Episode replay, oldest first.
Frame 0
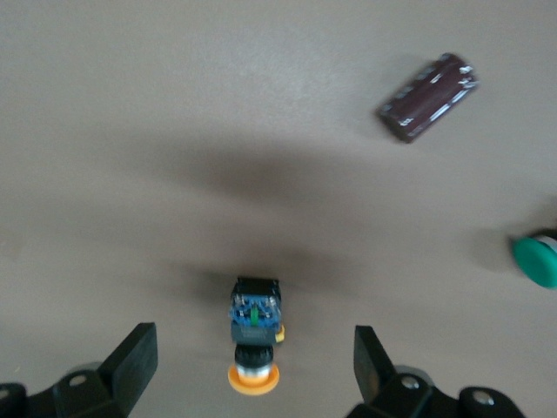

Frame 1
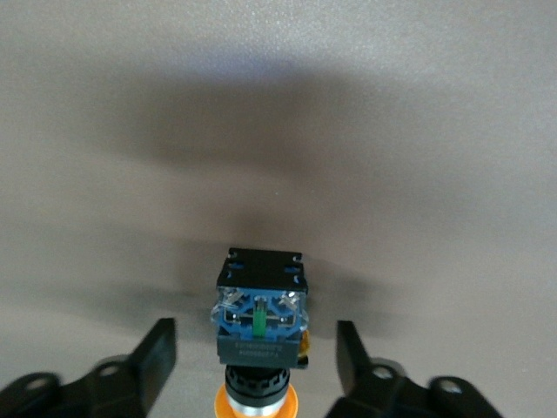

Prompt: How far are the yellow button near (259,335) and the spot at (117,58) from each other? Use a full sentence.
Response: Taking depth into account, the yellow button near (259,335) and the spot at (117,58) are 11.3 cm apart.

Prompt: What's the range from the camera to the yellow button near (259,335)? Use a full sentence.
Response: In this image, the depth of the yellow button near (259,335) is roughly 12.8 cm.

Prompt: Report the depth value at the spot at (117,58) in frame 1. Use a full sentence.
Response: Measured from the camera, the spot at (117,58) in frame 1 is 11.8 cm away.

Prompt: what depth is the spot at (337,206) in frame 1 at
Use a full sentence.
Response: The camera is separated from the spot at (337,206) in frame 1 by 13.9 cm.

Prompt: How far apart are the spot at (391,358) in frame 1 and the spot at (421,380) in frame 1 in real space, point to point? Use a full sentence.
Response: Measured point to point, the spot at (391,358) in frame 1 and the spot at (421,380) in frame 1 are 2.4 cm apart.

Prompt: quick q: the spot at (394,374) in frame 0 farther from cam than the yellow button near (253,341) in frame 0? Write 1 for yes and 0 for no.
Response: 0

